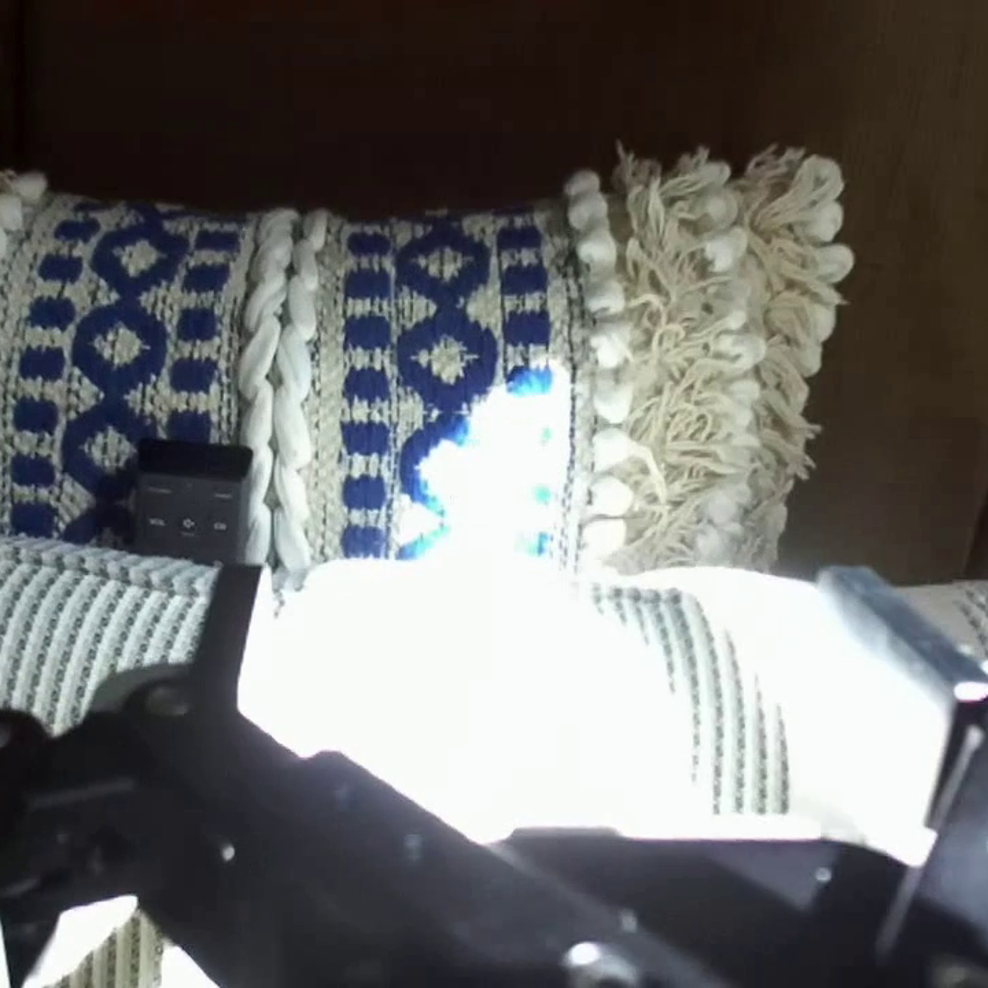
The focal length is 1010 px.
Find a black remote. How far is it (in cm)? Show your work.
Pixel: (190, 507)
Endpoints: (125, 502), (250, 502)
Size in the image = 250 − 125 = 125 px
Real size ≈ 5.0 cm
Distance = focal length × real size / size in the image = 1010 × 5.0 / 125 = 40.4 cm
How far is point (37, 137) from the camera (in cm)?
54.9
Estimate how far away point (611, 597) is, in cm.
32.3
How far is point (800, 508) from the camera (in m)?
0.531
